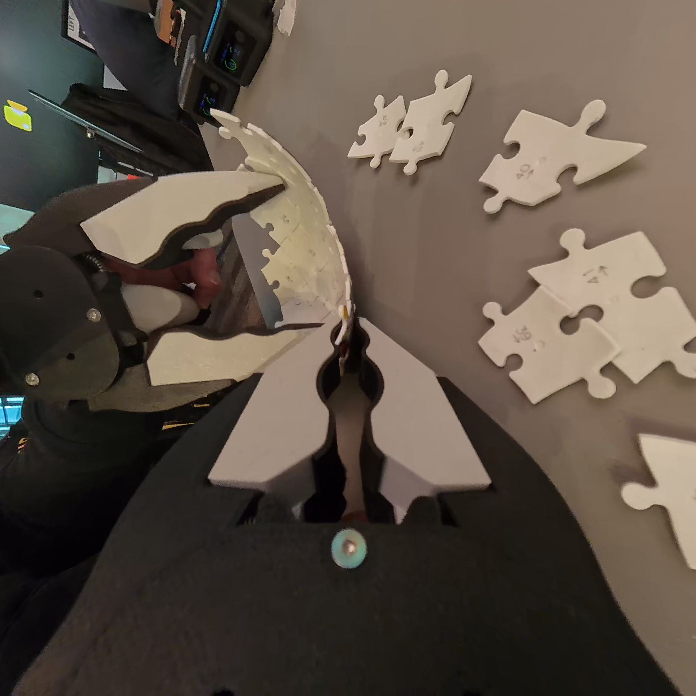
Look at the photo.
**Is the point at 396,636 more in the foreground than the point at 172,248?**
Yes.

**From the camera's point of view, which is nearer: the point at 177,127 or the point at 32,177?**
The point at 177,127.

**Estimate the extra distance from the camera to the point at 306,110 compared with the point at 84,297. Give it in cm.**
8.8 cm.

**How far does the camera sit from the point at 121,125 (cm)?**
129.2 cm.

